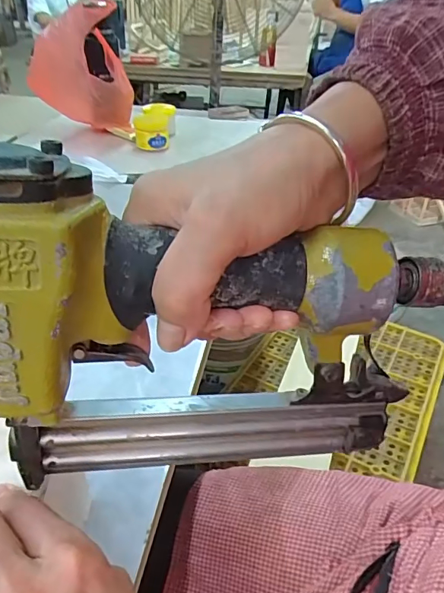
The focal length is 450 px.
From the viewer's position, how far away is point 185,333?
17.9 centimetres

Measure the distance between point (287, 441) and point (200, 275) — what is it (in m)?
0.132

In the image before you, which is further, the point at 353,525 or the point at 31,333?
the point at 353,525

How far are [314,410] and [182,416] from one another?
7.5 centimetres

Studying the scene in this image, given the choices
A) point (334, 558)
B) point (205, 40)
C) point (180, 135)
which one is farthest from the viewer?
point (205, 40)

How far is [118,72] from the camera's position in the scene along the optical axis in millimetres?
1069

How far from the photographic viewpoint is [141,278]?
0.587 feet

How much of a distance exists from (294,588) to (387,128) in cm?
36.9

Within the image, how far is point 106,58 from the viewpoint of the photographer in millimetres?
1046

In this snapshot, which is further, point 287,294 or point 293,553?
point 293,553

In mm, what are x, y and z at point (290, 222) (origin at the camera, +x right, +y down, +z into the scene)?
(27, -29, 182)

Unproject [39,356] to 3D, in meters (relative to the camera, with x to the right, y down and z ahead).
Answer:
(-0.071, 0.023, 0.170)

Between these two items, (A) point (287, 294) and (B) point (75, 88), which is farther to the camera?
(B) point (75, 88)

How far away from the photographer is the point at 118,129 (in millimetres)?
1112

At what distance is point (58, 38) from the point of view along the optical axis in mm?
997

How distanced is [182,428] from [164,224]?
10.7 centimetres

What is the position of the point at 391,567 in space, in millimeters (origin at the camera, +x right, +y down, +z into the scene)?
(120, 192, 312)

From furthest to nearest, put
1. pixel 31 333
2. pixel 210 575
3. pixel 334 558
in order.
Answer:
pixel 210 575 > pixel 334 558 > pixel 31 333

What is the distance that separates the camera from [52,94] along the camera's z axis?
1.230 m

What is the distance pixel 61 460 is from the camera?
0.222 meters

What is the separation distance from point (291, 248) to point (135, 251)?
0.066 m

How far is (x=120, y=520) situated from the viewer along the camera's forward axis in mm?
335

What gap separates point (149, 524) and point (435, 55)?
0.340m
